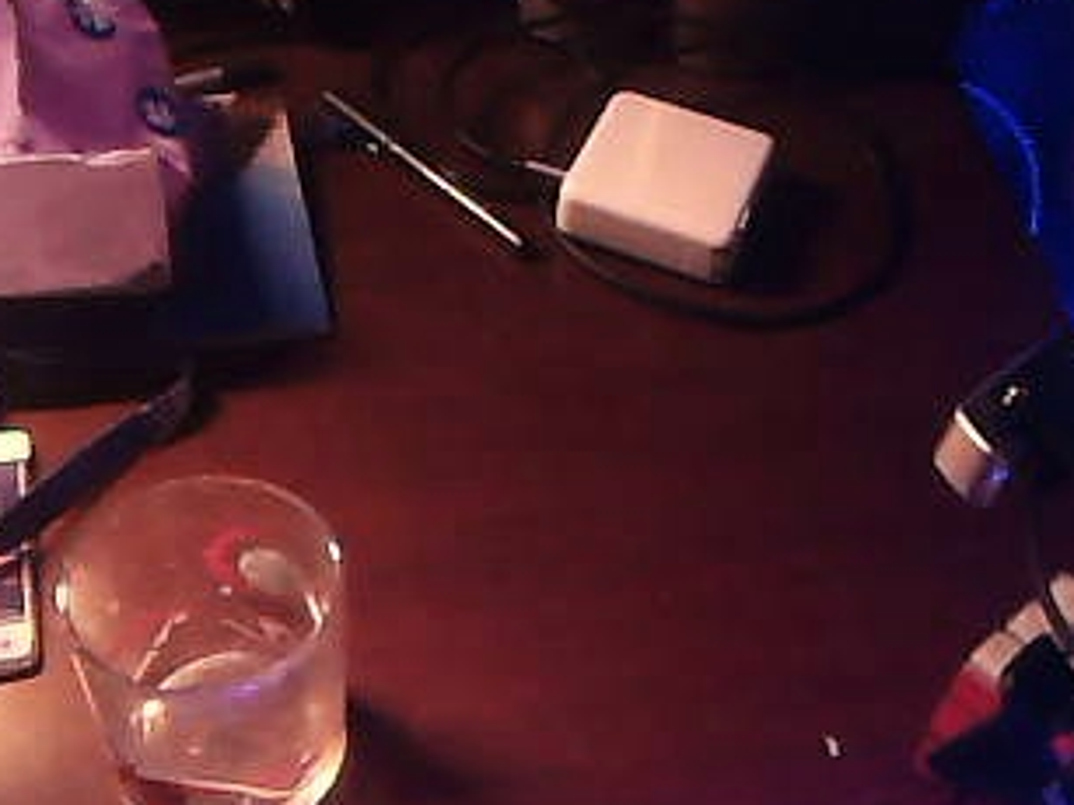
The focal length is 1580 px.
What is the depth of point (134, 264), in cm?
61.7
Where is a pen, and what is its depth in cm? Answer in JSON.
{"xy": [372, 131], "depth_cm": 73.2}
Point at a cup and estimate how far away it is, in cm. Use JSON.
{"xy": [194, 586], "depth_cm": 50.6}
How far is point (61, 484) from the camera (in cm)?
57.9
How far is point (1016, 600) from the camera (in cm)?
58.0
